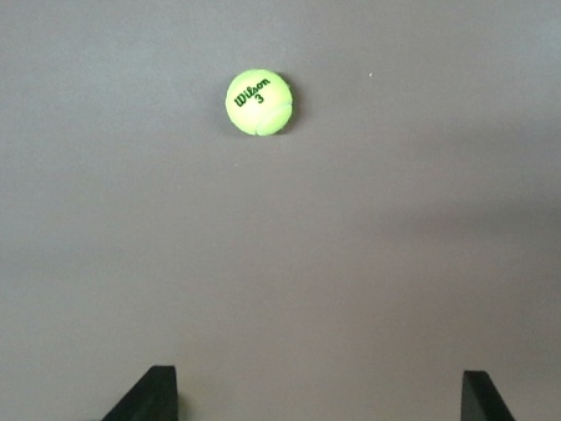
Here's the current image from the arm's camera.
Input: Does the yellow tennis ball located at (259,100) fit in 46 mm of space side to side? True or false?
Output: false
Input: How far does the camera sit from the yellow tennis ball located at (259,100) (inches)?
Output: 19.2 in
